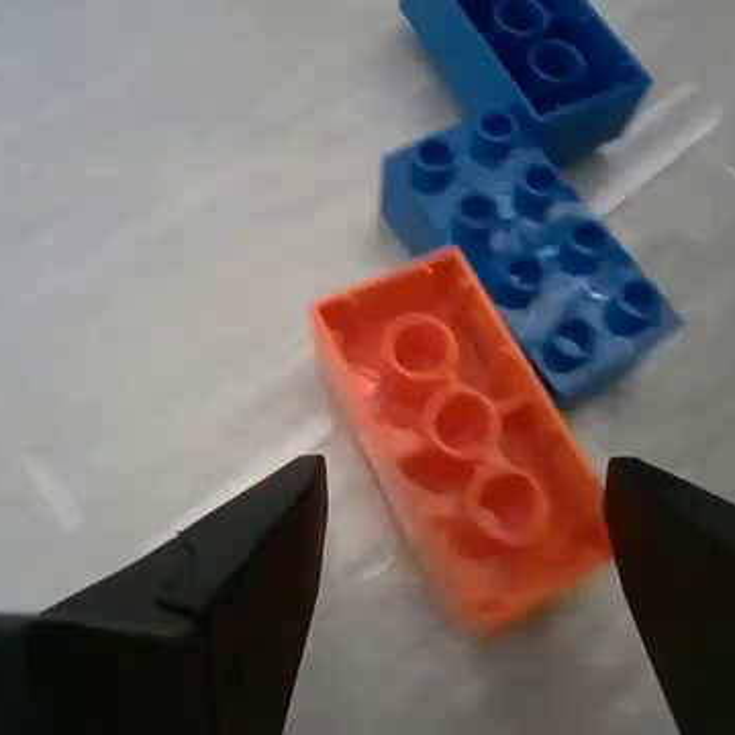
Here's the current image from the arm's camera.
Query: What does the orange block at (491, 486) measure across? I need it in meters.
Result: 0.033 m
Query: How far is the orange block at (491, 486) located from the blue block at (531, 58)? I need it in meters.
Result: 0.100 m
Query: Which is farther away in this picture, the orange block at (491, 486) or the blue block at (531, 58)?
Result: the blue block
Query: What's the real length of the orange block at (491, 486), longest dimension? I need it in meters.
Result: 0.063 m
